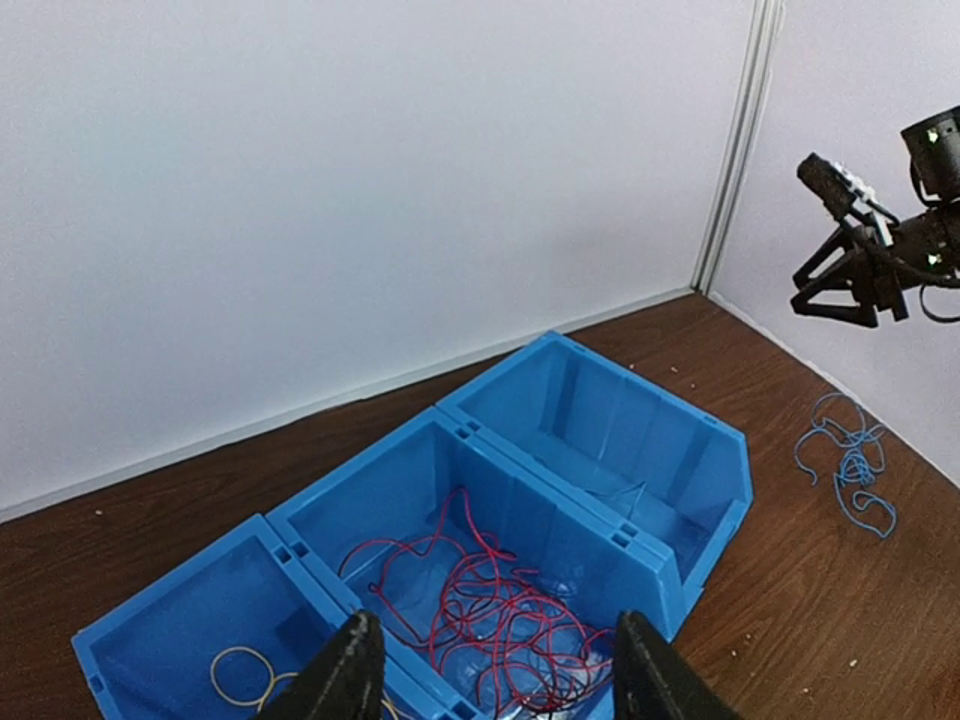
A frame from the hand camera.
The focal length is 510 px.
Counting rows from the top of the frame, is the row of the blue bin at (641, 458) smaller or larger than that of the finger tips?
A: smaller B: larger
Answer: A
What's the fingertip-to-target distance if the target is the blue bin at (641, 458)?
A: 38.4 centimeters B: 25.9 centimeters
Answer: A
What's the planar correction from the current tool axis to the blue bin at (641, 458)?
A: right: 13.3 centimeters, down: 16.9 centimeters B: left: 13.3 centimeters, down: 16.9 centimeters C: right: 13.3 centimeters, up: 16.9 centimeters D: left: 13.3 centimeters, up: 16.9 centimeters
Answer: A
